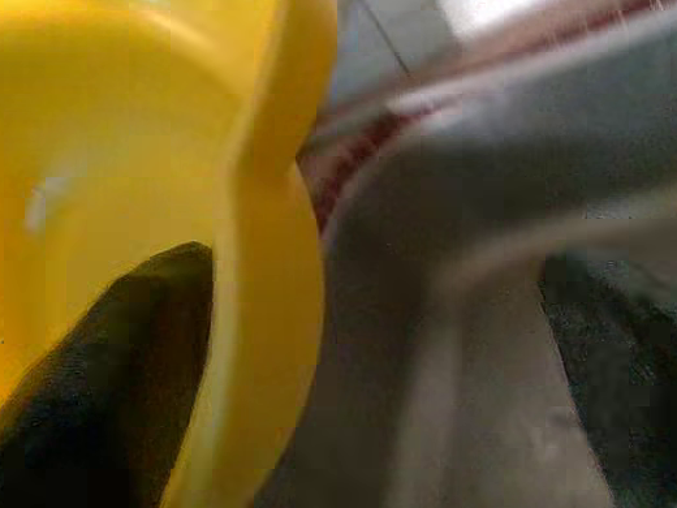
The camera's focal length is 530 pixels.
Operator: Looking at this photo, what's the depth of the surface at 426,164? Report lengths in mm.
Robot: 396mm.
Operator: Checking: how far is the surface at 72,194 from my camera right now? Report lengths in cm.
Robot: 14.3cm.
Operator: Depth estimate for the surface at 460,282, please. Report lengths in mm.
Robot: 437mm.
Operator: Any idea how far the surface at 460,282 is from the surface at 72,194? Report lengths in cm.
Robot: 34.5cm.
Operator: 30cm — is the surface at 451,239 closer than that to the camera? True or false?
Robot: False.
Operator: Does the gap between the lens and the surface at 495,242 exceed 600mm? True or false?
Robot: False.
